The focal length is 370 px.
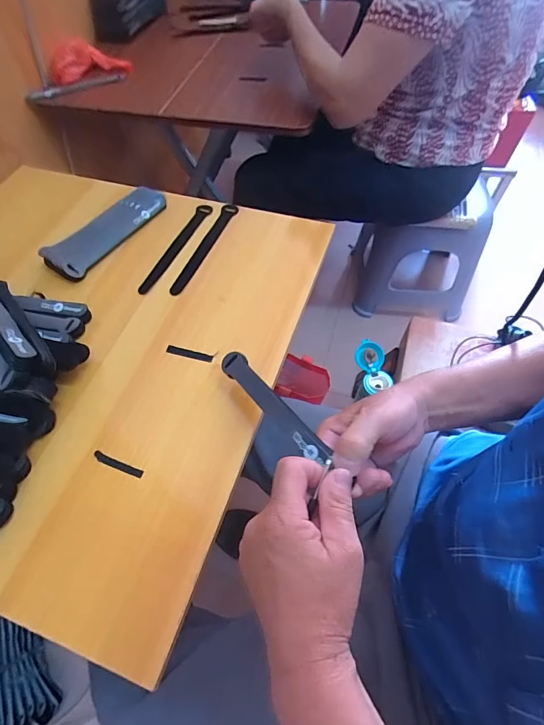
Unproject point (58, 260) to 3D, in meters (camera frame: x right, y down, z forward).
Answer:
(-0.301, -0.143, 0.530)

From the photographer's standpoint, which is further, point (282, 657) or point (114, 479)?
point (114, 479)

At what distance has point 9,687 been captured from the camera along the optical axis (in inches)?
24.02

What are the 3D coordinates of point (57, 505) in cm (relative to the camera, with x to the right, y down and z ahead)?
(-22.2, 14.8, 37.3)

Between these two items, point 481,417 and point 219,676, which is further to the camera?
point 219,676

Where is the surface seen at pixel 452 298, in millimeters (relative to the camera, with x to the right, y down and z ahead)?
(499, -174, 1066)

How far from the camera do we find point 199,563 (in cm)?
34.2

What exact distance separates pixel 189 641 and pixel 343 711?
28.8cm

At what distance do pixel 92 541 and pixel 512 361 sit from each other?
1.444ft

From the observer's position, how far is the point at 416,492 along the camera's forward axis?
42.8 cm

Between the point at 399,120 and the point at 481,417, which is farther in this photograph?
the point at 399,120

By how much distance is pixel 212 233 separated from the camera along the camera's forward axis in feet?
1.901

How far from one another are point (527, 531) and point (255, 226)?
50.9cm

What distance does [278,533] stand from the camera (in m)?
0.237

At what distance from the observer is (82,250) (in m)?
0.550

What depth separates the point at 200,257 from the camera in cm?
55.6

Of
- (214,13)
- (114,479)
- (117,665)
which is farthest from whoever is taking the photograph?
(214,13)

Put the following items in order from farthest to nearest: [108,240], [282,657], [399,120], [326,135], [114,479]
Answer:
[326,135]
[399,120]
[108,240]
[114,479]
[282,657]

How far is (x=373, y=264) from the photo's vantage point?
1.131m

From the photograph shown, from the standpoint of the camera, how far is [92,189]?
65.4cm

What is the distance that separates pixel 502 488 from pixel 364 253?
113.6 cm

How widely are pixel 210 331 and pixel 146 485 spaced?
20.2 centimetres

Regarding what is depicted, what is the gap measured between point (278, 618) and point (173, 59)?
1128mm
